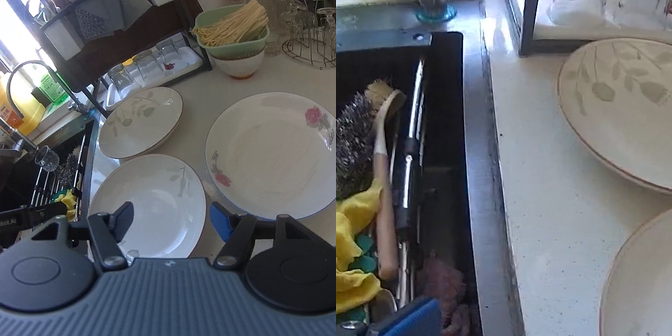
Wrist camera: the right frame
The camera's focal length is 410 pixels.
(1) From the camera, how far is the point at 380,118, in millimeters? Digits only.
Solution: 396
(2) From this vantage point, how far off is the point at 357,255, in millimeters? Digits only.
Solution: 327
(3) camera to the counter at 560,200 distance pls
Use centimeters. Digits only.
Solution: 29.7
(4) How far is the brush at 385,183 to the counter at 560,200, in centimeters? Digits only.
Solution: 16.2
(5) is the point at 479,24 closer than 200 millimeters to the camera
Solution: No.
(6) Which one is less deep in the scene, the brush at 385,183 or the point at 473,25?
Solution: brush at 385,183
